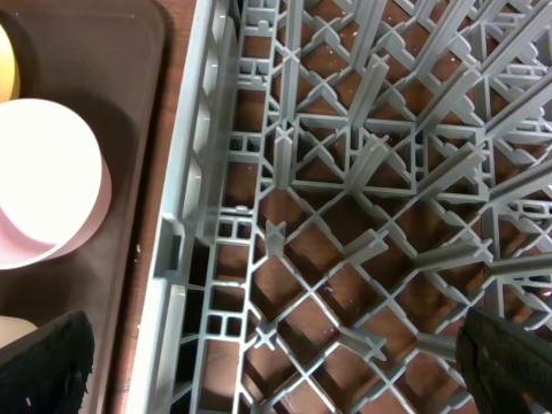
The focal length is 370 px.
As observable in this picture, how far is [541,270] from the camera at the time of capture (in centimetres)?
21.7

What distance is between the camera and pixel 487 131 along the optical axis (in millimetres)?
285

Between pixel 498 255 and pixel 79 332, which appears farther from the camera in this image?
pixel 498 255

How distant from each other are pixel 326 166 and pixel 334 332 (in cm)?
12.3

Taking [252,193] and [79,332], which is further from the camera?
[252,193]

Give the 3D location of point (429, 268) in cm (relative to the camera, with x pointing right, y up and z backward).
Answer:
(10.1, -4.1, -24.7)

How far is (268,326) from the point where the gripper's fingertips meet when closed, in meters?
0.145

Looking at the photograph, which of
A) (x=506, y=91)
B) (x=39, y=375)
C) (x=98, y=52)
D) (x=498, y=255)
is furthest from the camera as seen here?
(x=98, y=52)

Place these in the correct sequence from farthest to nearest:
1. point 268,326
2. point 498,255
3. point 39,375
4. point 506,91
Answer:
point 506,91 > point 498,255 > point 268,326 > point 39,375

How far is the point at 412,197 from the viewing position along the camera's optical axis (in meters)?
0.278

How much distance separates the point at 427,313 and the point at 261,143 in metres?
0.172

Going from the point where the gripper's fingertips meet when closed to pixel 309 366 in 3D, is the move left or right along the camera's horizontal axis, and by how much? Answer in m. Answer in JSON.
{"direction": "right", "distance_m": 0.025}

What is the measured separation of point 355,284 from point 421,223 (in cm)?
6.7

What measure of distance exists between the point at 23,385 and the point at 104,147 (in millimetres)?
261

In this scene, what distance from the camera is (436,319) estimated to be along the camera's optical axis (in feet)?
0.868

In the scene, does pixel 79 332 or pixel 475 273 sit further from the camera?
pixel 475 273

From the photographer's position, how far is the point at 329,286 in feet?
0.892

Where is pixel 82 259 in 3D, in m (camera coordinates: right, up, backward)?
(-0.146, -0.039, -0.277)

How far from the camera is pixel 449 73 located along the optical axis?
1.022 feet

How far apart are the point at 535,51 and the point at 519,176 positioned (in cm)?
12.7

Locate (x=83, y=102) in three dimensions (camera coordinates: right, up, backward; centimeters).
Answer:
(-16.3, 8.8, -31.0)

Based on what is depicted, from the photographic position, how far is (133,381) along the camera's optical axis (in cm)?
16.5

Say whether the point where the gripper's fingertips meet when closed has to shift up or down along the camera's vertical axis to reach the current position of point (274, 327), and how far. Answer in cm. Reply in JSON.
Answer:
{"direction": "down", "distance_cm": 4.0}

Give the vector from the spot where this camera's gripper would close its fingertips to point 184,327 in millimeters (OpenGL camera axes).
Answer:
(-59, -46, -153)

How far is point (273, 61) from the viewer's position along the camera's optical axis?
1.003ft

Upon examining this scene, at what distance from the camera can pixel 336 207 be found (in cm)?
28.2

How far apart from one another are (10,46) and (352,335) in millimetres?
344
